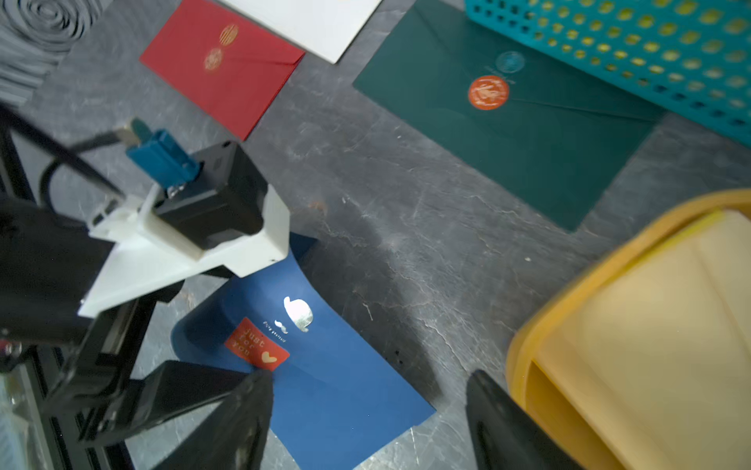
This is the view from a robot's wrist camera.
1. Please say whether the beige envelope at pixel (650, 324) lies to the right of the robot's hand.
Yes.
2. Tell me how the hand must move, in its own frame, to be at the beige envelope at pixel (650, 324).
174 mm to the right / 32 mm down / 61 mm forward.
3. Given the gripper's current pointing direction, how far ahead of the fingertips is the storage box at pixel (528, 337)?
30 mm.
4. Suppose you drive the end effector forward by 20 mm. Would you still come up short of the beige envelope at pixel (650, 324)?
Yes.
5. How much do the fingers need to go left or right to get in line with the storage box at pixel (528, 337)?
76 mm to the right.
